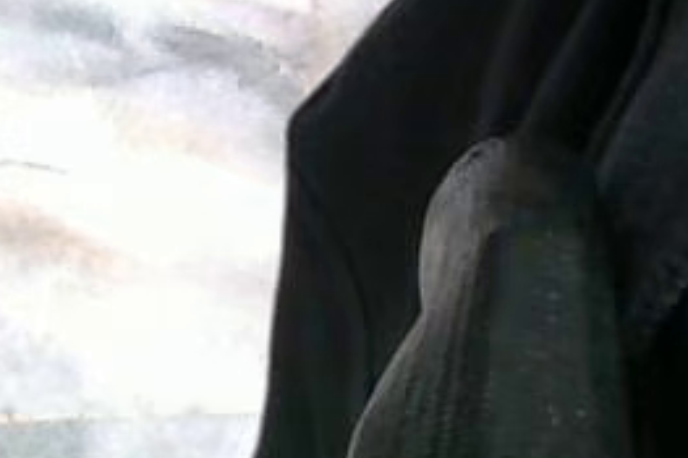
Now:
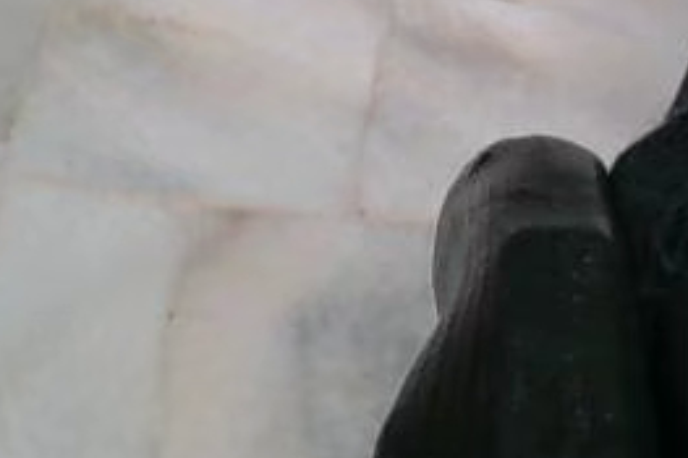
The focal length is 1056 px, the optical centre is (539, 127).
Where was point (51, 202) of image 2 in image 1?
out of view
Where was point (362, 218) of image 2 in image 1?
out of view
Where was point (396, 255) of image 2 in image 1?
out of view
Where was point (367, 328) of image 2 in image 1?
out of view
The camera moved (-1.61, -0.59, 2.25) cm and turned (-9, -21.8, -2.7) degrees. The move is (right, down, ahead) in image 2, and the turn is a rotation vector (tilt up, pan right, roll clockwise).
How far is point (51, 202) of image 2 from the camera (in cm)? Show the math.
Match in image 1: out of view, so can't triangulate
Depth ≈ 72.4 cm
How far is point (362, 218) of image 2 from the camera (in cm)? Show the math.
Match in image 1: out of view, so can't triangulate
Depth ≈ 73.2 cm
